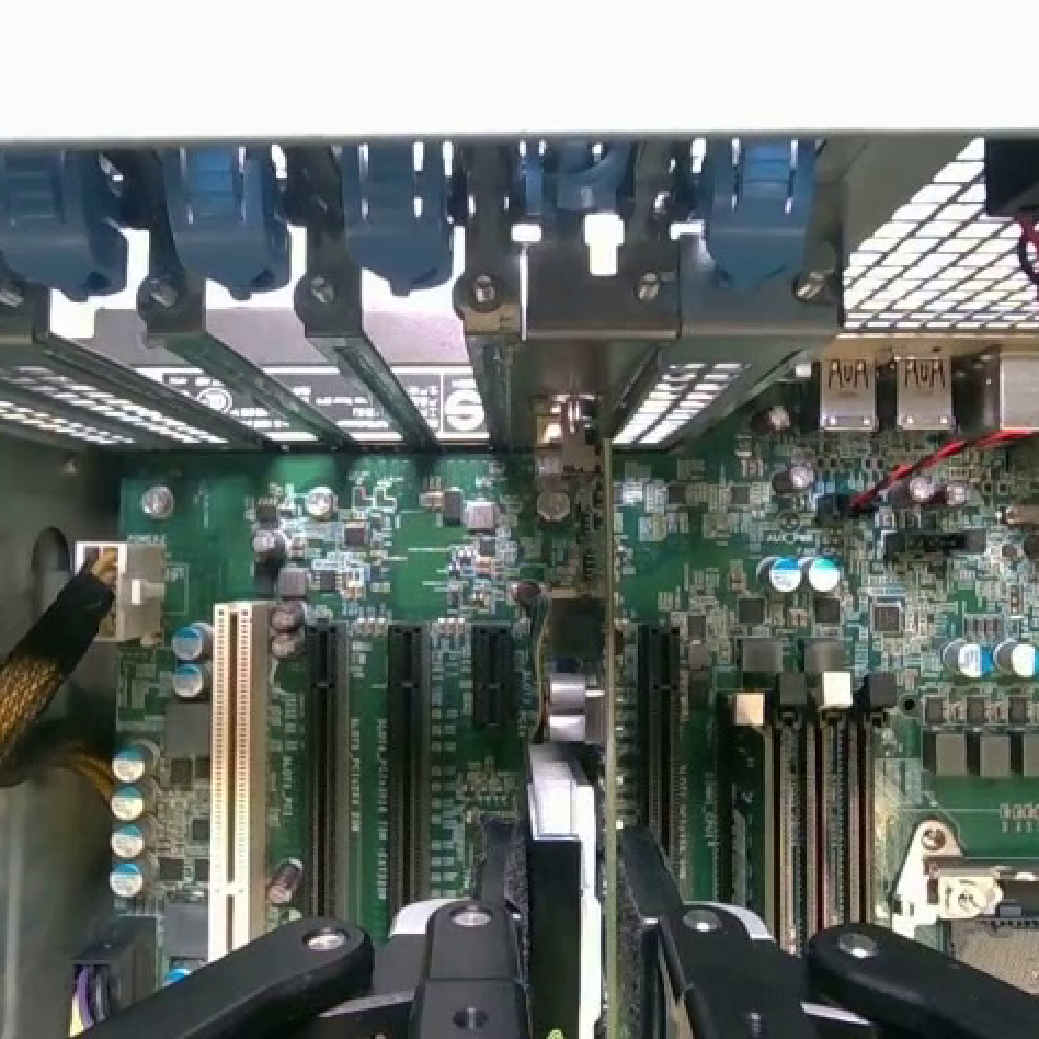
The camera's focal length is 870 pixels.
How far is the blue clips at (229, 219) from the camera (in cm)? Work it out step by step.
Physical size ≈ 1.2 cm
Opposite edges: (173, 230), (276, 210)
Size in the image = √((276 − 173)² + (230 − 210)²) = 105 px
Distance = focal length × physical size / size in the image = 870 × 1.2 / 105 = 9.9 cm
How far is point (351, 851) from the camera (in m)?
0.21
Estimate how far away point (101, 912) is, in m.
0.22
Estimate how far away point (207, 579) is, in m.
0.22
